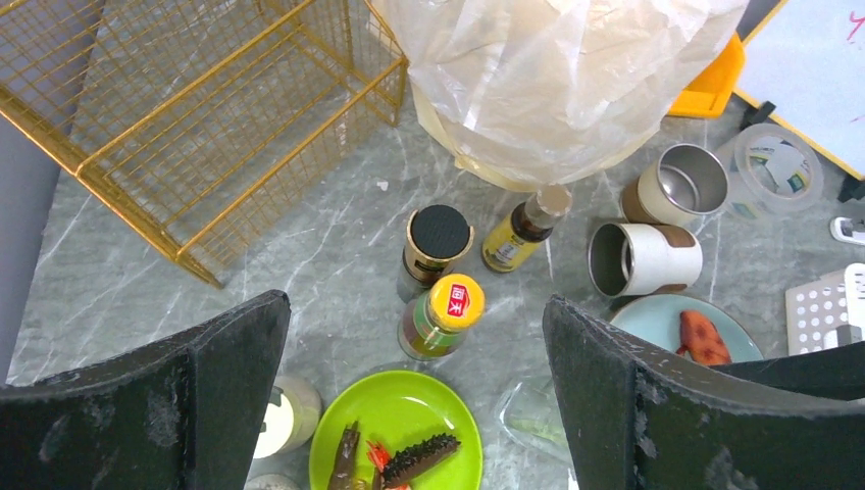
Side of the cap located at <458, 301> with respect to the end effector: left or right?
right
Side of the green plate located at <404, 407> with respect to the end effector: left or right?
left
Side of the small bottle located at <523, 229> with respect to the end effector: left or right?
right
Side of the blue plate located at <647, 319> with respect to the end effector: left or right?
right
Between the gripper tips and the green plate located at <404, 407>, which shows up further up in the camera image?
the gripper tips
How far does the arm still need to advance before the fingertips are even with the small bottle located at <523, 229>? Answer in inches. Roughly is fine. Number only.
6
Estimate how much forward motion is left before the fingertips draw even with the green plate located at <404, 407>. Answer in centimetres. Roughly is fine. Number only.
6
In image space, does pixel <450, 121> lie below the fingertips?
no
